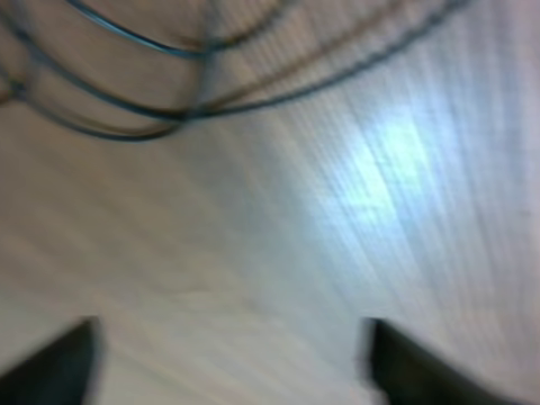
Q: how far between the point at (266, 115) and the point at (363, 160)
[cm] A rough figure will do. Digits only.
A: 6
Q: distance the point at (347, 143) and the point at (71, 338)
[cm] A rough figure will do. Digits only.
A: 17
Q: How much larger is the depth of the point at (279, 314) than that of the point at (266, 115), in cm? A rough figure will do. Digits only.
A: 19
Q: Distance of the point at (347, 143) from the lens, in cm? A rough figure will do. Digits only.
A: 21
Q: camera to the point at (118, 214) longer than camera to the point at (71, 338)? True or false?
A: true
Q: Estimate depth: the point at (44, 285). [cm] A rough figure will do. Digits only.
A: 46
Q: Find the distance between the point at (363, 160) and the camera. [cm] A rough figure will do. Digits only.
A: 22
